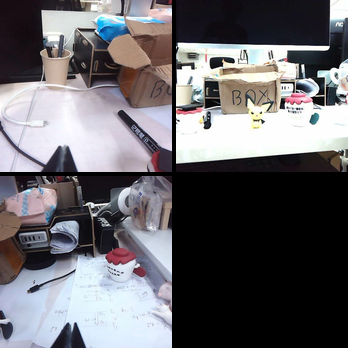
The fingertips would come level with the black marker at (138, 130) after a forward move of 15.9 centimetres.
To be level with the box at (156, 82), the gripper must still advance 23.6 centimetres.
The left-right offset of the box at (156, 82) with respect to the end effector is 16.4 centimetres right.
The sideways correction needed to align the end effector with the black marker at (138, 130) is 11.4 centimetres right.
